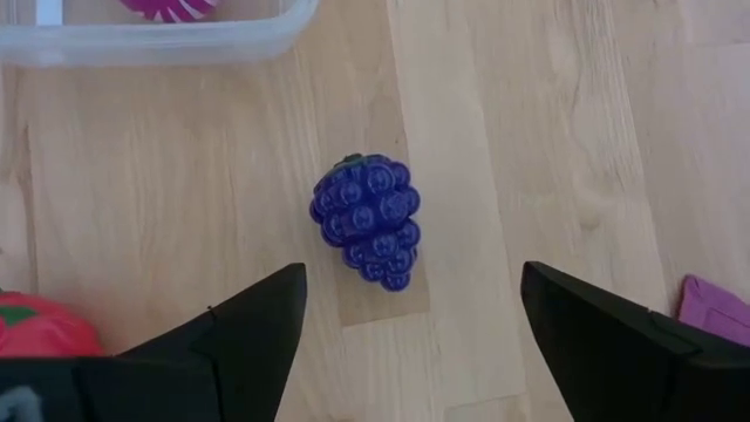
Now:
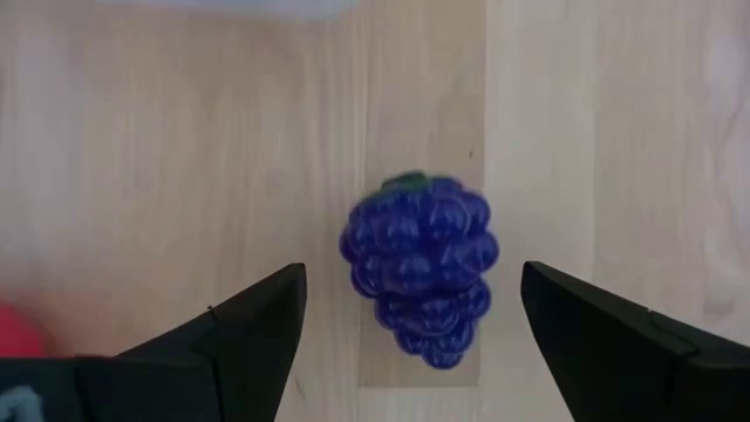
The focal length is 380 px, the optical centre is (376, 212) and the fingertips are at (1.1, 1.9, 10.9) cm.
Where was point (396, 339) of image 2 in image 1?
[360, 273]
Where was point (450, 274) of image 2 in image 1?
[387, 216]
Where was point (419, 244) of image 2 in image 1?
[363, 199]
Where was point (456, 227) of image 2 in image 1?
[385, 184]
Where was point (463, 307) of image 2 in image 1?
[401, 240]
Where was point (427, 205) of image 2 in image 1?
[364, 173]
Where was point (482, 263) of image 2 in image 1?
[408, 206]
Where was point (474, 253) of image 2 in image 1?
[401, 200]
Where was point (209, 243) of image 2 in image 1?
[209, 239]
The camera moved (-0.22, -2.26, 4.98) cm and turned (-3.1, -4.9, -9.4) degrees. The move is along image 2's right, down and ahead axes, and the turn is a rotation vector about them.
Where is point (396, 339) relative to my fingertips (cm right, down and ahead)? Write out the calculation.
Match in image 1: (360, 273)
Lens distortion: small
With the camera's turn undone = (360, 273) rotated by (3.1, 4.9, 9.4) degrees = (384, 251)
Shift in y = 251 − 339 = -88 px
Pixels from centre = 251 − 212 = 39 px
Depth = (focal length × move down − pixels from centre × move ahead) / shift = (380 × (-2.26) − 39 × 4.98) / (-88) = (-858.8 − 194.22) / (-88) = -1053.02 / (-88) = 12.0 cm
Right of the camera = (x − centre x) × depth / focal length = (396 − 376) × 12.0 / 380 = 0.6 cm
Down from the camera = (y − centre y) × depth / focal length = (339 − 212) × 12.0 / 380 = 4.0 cm
From the fingertips = (right, down, depth) − fingertips = (0.6, 4.0, 12.0) − (1.1, 1.9, 10.9) = (-0.5, 2.1, 1.1) cm
Would closing now pinch that exact spot? no
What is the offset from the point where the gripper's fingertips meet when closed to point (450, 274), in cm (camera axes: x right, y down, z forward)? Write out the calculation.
Match in image 1: (387, 216)
Lens distortion: small
With the camera's turn undone = (387, 216) rotated by (3.1, 4.9, 9.4) degrees = (420, 200)
Shift in y = 200 − 274 = -74 px
Pixels from centre = 200 − 212 = -12 px
Depth = (focal length × move down − pixels from centre × move ahead) / shift = (380 × (-2.26) − (-12) × 4.98) / (-74) = (-858.8 − (-59.76)) / (-74) = -799.04 / (-74) = 10.8 cm
Right of the camera = (x − centre x) × depth / focal length = (450 − 376) × 10.8 / 380 = 2.1 cm
Down from the camera = (y − centre y) × depth / focal length = (274 − 212) × 10.8 / 380 = 1.8 cm
From the fingertips = (right, down, depth) − fingertips = (2.1, 1.8, 10.8) − (1.1, 1.9, 10.9) = (1.0, -0.1, -0.1) cm
Would closing now pinch that exact spot? yes
